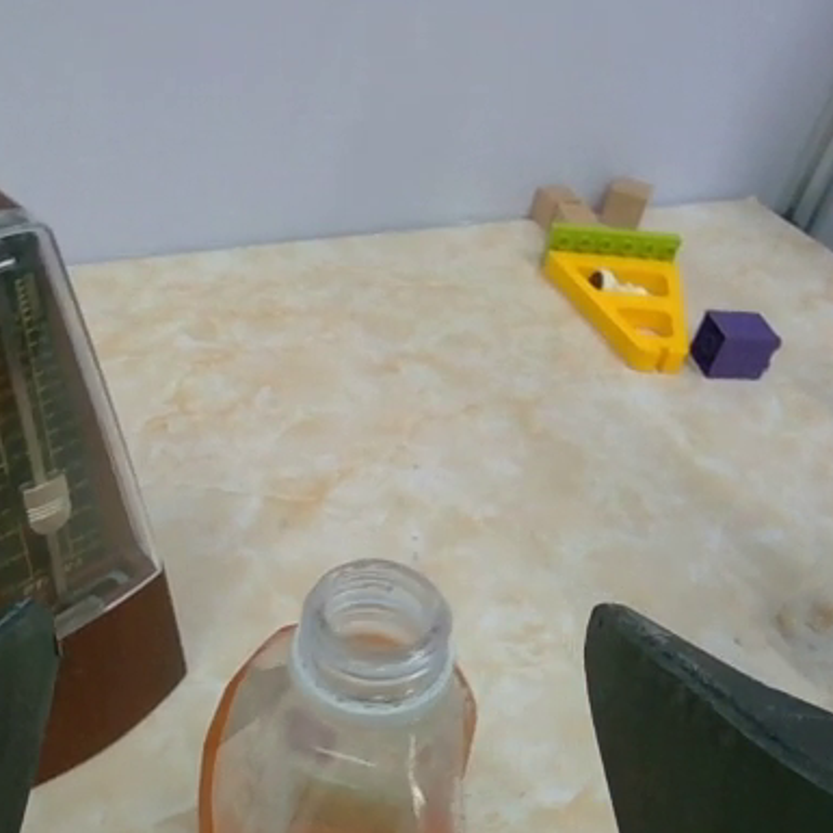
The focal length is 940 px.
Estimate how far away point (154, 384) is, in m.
0.531
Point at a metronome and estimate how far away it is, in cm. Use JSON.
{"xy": [3, 513], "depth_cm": 28.6}
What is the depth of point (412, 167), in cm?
67.4
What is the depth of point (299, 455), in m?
0.500
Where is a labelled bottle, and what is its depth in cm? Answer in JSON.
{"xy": [347, 715], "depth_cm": 16.8}
